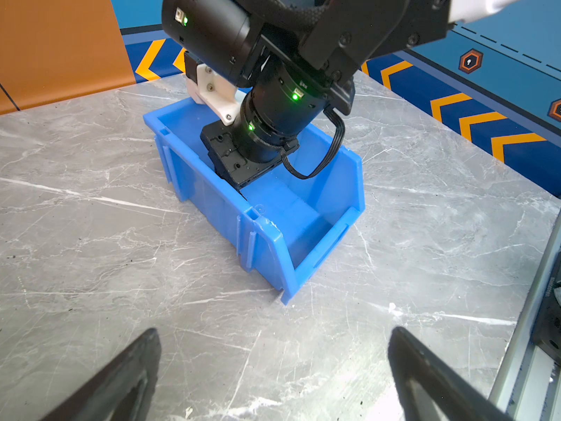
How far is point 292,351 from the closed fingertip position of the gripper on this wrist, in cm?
18.2

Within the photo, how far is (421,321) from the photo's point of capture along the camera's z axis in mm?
292

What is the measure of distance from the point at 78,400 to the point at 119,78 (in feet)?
1.929

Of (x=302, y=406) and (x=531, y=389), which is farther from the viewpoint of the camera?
(x=531, y=389)

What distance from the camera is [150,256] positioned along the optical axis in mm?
284

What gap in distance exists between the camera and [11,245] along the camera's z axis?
0.873 feet

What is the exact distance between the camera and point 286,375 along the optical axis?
0.240 metres

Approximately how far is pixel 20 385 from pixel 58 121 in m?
0.361

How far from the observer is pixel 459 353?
0.278 meters

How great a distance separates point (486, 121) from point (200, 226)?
682 millimetres

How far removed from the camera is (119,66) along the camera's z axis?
1.525 feet

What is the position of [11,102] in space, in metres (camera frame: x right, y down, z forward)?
(-0.462, -0.174, 0.394)

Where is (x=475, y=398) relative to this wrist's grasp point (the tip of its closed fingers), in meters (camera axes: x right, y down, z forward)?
(0.053, -0.003, -0.032)

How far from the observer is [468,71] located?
0.553m

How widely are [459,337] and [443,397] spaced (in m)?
0.291

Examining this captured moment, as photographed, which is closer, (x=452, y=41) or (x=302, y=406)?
(x=302, y=406)

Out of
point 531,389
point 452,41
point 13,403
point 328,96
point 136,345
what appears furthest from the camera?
point 452,41

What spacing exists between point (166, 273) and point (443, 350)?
33.2 centimetres

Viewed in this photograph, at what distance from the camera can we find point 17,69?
375 millimetres

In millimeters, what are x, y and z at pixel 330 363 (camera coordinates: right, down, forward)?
(52, 150, 252)

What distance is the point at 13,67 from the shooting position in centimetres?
37.2

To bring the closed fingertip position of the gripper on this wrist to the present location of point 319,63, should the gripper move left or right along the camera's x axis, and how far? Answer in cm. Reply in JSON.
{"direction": "right", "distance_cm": 2.6}

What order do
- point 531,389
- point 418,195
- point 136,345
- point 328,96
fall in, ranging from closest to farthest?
point 136,345 < point 328,96 < point 531,389 < point 418,195

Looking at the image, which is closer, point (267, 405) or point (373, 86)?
point (267, 405)

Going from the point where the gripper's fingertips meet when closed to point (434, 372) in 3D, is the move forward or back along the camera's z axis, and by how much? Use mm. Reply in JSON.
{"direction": "back", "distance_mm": 22}

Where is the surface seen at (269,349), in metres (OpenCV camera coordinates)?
(-0.012, 0.136, 0.251)

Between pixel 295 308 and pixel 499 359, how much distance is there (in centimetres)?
24.6
